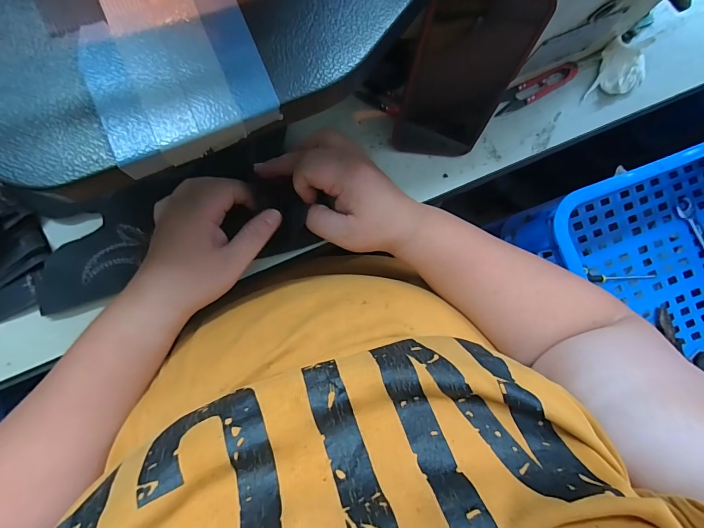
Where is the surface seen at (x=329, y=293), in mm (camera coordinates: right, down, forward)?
(-17, 23, 301)

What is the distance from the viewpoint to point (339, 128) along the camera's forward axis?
36.4cm

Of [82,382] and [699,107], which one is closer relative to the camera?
[82,382]

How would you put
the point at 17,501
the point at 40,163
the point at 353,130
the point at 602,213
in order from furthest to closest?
the point at 602,213 > the point at 353,130 > the point at 17,501 > the point at 40,163

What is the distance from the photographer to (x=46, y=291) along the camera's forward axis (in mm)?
334

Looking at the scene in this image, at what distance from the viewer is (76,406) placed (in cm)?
26.5

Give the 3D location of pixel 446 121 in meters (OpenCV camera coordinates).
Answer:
(0.114, -0.171, 0.434)

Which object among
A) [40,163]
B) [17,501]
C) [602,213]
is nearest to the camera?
[40,163]

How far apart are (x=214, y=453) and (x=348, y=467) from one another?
0.066m

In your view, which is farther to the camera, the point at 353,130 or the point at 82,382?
the point at 353,130

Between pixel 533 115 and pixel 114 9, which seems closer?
pixel 114 9

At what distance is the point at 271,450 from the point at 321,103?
0.584 ft

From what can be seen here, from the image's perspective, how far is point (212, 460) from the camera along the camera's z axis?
187 mm

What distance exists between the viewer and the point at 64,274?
32.9cm

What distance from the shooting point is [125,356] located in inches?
10.96

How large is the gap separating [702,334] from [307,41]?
717 mm

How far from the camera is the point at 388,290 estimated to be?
12.44 inches

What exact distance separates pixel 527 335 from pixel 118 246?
35.8cm

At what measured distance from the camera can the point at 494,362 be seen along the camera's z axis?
0.218 meters

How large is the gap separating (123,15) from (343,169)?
0.529 feet

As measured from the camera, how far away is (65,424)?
261 millimetres

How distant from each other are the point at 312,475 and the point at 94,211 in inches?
11.66

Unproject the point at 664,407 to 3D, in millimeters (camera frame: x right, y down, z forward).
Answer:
(169, 77, 198)
